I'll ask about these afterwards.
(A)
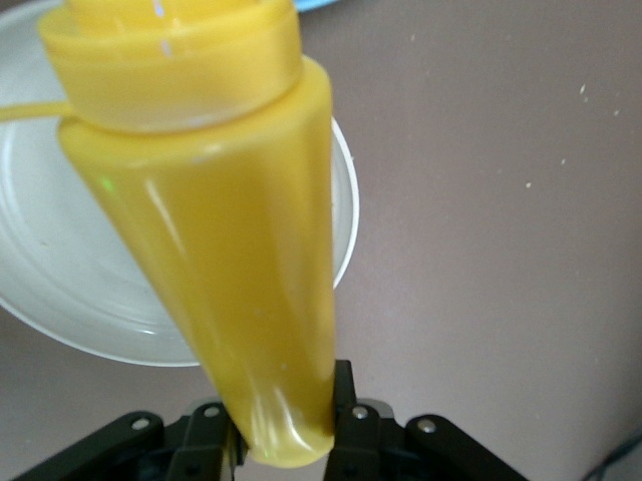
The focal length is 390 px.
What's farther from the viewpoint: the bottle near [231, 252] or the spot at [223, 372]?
The spot at [223, 372]

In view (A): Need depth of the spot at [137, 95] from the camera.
7.2cm

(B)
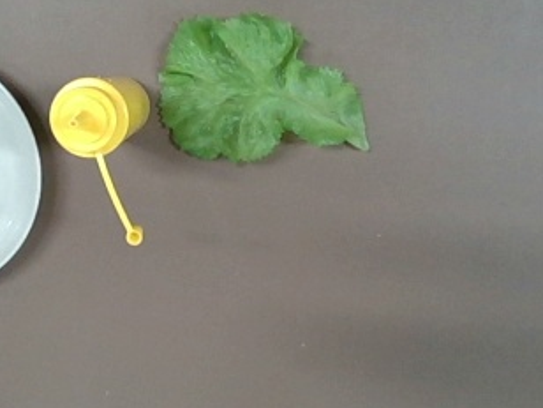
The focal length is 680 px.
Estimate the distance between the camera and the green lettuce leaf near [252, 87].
51.9cm

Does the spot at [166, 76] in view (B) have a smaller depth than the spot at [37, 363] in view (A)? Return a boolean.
False

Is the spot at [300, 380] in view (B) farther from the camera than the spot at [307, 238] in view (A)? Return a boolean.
True

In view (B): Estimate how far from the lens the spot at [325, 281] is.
56.7cm

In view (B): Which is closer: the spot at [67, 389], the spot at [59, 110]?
The spot at [59, 110]

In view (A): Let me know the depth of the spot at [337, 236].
21.9cm

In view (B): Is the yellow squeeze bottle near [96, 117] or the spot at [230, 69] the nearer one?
The yellow squeeze bottle near [96, 117]

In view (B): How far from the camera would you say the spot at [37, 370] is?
57.3cm

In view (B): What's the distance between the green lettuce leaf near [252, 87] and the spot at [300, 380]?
24.9cm

